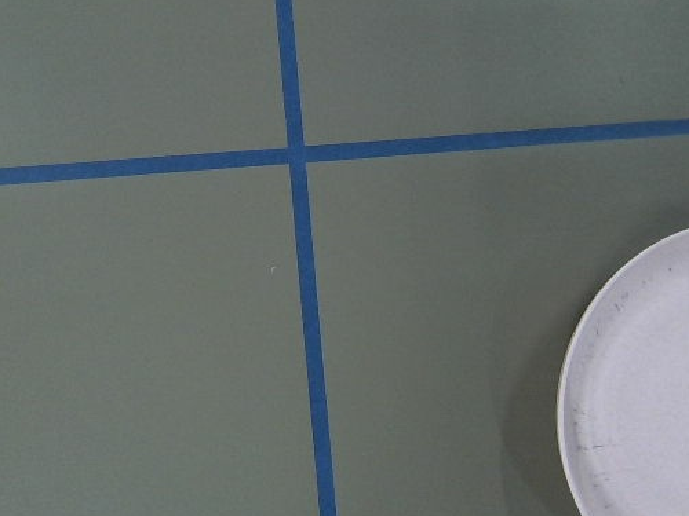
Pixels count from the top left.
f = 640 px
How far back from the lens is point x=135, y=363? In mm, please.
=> Maybe 368 mm.
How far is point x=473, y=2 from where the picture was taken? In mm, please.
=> I'd say 407 mm.
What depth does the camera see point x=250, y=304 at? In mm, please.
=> Its depth is about 378 mm.
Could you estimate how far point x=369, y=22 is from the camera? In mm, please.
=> Close to 399 mm.
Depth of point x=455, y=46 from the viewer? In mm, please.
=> Roughly 404 mm from the viewpoint.
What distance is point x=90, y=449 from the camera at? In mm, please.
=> Close to 361 mm.
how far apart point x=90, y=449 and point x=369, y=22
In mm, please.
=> Somewhere around 305 mm.
